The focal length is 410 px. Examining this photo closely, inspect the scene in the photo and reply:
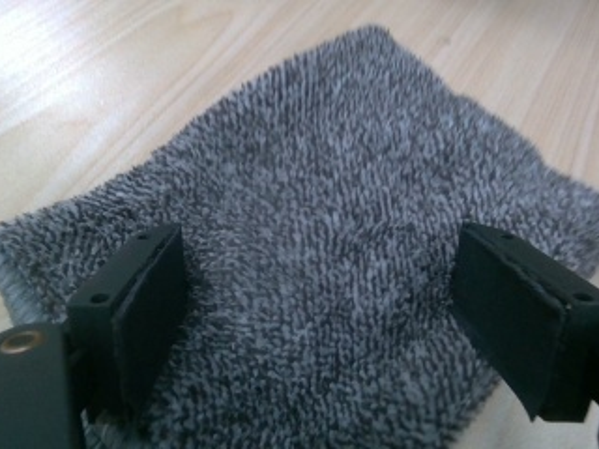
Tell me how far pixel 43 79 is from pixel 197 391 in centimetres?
14.5

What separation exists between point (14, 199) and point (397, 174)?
0.12 metres

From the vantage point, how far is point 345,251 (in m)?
0.09

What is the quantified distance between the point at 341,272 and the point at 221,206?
33mm

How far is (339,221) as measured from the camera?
96mm

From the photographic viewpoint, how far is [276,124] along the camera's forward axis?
0.354 ft

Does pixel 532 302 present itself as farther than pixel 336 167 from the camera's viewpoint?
No

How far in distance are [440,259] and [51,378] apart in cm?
7.8

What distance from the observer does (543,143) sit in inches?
5.99

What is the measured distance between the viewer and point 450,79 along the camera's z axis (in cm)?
16.6

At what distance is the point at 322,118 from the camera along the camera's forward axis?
0.11 meters

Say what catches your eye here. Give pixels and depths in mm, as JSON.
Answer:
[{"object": "grey cloth", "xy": [324, 232], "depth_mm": 94}]

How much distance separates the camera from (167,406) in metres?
0.08

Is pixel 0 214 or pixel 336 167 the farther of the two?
pixel 0 214

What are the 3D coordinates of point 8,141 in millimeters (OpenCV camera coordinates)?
(-105, -30, 141)

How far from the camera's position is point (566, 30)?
0.19m

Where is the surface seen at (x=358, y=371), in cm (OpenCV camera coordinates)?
(1.2, 3.0, 8.3)
